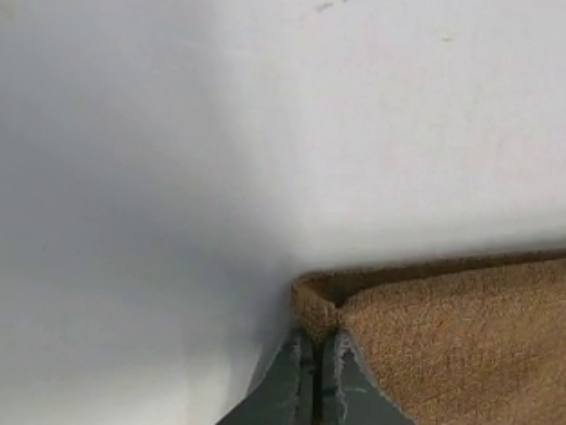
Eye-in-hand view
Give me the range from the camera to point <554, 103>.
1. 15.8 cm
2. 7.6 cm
1.
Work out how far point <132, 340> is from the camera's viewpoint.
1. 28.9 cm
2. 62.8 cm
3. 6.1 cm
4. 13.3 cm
4.
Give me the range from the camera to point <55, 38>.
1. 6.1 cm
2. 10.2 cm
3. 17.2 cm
2.
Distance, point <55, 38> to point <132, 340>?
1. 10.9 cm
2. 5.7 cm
2.
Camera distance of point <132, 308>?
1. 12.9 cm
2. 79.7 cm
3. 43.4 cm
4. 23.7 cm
1.
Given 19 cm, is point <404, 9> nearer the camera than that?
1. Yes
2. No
1.
